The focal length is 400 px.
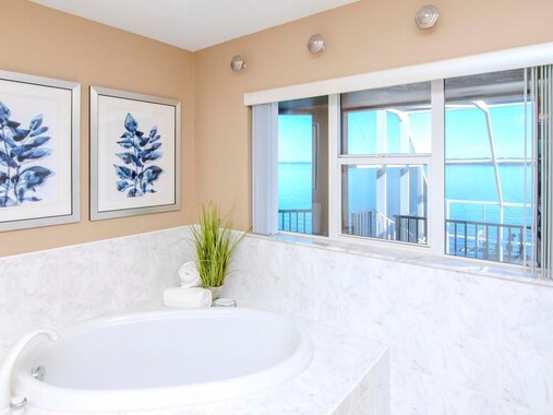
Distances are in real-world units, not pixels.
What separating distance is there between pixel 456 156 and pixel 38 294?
257cm

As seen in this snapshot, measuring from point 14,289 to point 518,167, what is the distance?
2.83 m

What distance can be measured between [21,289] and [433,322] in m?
2.35

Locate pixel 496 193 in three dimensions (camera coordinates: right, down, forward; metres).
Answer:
(1.16, -0.07, 2.13)

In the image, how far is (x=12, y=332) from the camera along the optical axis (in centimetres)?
226

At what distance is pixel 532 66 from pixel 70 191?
2628mm

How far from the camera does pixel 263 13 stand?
8.37 ft

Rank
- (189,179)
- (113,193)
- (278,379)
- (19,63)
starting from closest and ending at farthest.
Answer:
(278,379), (19,63), (113,193), (189,179)

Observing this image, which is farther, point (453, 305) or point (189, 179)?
point (189, 179)

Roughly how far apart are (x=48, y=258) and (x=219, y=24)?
74.4 inches

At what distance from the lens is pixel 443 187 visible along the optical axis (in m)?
2.27

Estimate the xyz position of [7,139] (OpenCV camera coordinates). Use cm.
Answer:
(-152, -38, 220)

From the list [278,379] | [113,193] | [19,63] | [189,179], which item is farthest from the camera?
[189,179]

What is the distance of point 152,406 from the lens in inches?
65.8

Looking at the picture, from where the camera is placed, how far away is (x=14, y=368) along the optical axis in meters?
1.89

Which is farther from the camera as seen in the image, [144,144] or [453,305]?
[144,144]

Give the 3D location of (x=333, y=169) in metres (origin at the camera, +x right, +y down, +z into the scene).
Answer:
(0.38, -0.26, 2.71)

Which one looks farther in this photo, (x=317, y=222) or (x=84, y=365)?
(x=317, y=222)

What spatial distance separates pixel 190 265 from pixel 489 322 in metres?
1.95

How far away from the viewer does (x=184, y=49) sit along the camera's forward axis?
321 centimetres

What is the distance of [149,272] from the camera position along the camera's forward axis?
2.99m

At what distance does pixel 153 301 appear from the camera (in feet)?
9.70

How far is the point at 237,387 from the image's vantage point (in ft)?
5.86
